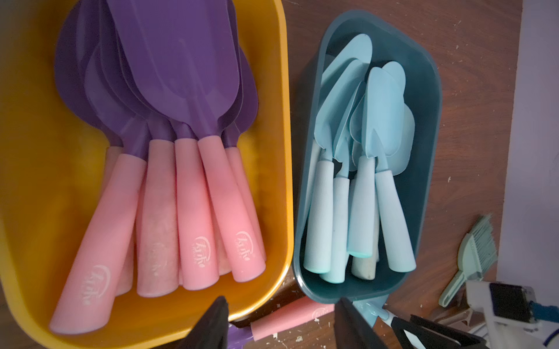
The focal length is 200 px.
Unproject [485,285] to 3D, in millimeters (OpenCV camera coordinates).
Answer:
(221, 105, 208)

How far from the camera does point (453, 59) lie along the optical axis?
0.33 m

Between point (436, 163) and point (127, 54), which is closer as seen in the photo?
point (127, 54)

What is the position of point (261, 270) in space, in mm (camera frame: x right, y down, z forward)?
(-13, 63, 146)

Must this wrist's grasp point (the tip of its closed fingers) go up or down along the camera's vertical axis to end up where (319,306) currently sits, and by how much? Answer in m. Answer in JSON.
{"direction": "down", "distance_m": 0.088}

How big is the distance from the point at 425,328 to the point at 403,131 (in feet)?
0.77

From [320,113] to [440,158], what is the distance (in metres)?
0.29

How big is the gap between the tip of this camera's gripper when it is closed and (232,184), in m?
0.08

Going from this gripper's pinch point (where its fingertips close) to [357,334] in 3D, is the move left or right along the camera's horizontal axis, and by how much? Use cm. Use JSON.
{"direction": "right", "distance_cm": 2.7}

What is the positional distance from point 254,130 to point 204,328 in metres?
0.16

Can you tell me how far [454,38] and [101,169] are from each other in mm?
517

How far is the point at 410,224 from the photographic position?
0.24 meters

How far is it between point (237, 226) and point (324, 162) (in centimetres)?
10.6

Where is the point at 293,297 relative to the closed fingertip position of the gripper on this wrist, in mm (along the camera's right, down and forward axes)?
(19, 89, 153)

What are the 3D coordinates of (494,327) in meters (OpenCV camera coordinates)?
(0.218, 0.140, 0.197)

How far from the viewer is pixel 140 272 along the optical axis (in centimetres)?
13.3

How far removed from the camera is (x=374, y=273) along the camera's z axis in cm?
22.6

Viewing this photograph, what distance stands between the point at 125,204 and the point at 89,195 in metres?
0.05

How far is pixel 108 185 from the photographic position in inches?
5.14

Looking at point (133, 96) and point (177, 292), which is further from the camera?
point (177, 292)

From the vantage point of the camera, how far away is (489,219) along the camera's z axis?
42.2 cm

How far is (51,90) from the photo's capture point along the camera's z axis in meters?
0.13

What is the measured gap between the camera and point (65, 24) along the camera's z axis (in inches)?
4.86

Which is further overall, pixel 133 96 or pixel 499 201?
pixel 499 201

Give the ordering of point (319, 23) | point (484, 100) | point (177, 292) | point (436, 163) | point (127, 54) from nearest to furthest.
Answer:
point (127, 54), point (177, 292), point (319, 23), point (436, 163), point (484, 100)

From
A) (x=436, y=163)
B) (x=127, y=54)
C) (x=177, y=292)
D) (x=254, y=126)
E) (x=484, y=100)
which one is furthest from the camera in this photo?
(x=484, y=100)

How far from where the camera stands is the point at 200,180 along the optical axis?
0.475 ft
